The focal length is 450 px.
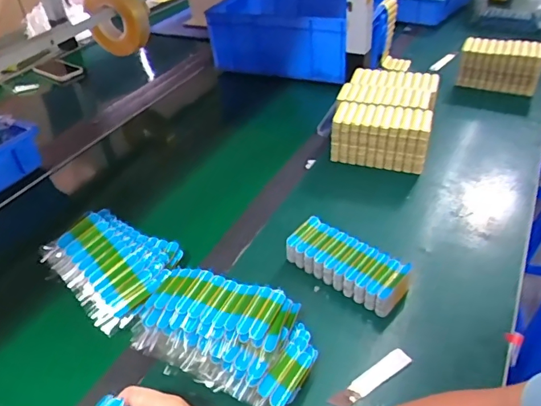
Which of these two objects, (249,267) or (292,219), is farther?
(292,219)

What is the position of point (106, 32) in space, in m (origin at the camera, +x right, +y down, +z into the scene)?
(-0.390, -0.405, 1.060)

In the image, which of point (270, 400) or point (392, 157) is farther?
point (392, 157)

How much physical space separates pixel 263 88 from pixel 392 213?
62.9cm

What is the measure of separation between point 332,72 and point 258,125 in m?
0.31

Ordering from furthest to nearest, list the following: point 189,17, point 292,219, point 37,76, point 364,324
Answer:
point 189,17 > point 37,76 > point 292,219 > point 364,324

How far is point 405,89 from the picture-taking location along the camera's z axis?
825mm

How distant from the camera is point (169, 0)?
1740 millimetres

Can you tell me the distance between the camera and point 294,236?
61.3 centimetres

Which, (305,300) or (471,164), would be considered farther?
(471,164)

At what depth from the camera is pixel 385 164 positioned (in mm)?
775

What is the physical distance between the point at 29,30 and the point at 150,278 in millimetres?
1426

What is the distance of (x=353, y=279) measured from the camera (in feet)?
1.80

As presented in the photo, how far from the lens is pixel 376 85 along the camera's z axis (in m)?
0.84

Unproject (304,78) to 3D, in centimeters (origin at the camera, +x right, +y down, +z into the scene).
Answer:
(8.6, -30.8, 111.1)

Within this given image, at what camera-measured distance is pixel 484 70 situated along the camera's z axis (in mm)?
979

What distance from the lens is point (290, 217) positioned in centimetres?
70.0

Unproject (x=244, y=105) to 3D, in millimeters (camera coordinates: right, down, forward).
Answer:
(-73, -273, 1256)

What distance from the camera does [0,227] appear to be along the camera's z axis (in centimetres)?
84.6

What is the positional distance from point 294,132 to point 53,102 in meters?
0.78

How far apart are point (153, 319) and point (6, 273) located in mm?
551

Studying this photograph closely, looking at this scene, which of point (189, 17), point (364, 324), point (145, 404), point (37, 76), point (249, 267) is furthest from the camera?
point (189, 17)

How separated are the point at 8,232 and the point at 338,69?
30.74 inches
